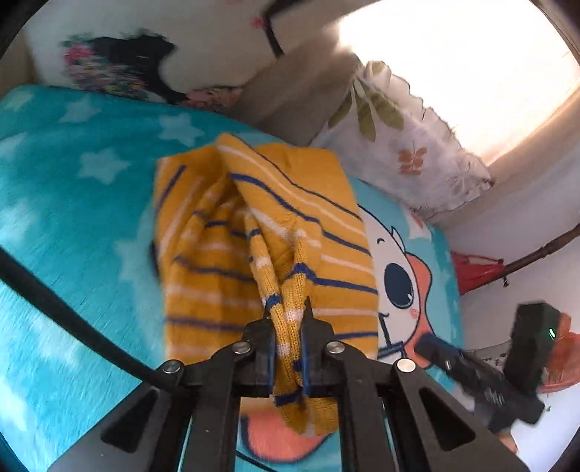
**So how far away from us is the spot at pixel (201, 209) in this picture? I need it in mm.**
Roughly 184 mm from the viewpoint.

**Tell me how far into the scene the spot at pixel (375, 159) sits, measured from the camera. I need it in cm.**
About 37.6 cm from the camera.

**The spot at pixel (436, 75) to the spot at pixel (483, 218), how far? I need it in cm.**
Straight line: 79.4 cm.

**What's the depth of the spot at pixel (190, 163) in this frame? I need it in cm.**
It's about 20.2 cm away.

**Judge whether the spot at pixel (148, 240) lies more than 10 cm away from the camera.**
Yes

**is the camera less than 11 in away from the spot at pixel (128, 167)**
Yes

